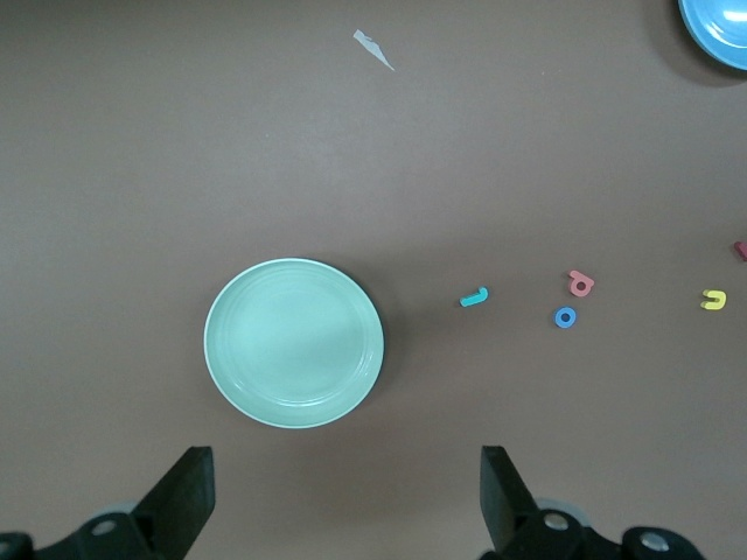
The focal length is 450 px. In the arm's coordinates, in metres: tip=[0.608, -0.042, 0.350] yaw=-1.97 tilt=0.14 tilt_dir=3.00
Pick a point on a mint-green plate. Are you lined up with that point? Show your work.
Mint-green plate: pixel (294, 335)
Where the gripper would land: (356, 270)
Error right in the image ≈ -0.072 m
Error up in the image ≈ -0.073 m
Image right, in the arm's axes = (cos(yaw), sin(yaw)) = (cos(-1.97), sin(-1.97)) = (-0.389, -0.921)
Image up, in the arm's axes = (-sin(yaw), cos(yaw)) = (0.921, -0.389)
Move = error right × image right + error up × image up = -0.072 × (-0.389, -0.921) + (-0.073) × (0.921, -0.389) = (-0.039, 0.095) m
Target = tip + move = (0.608, -0.042) + (-0.039, 0.095) = (0.569, 0.053) m
Length of the move = √((-0.039)² + 0.095²) = 0.103 m
Lined up (within 0.02 m)? 0.103 ≥ 0.02, so no
